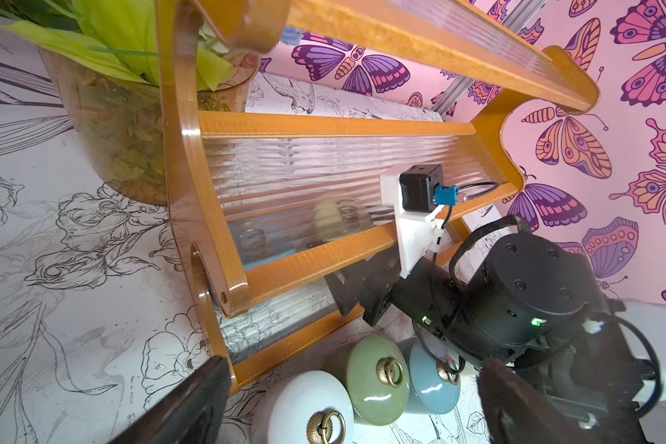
### Whether the white canister at pixel (303, 421) is to the gripper's right. Format: JSON
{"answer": false}

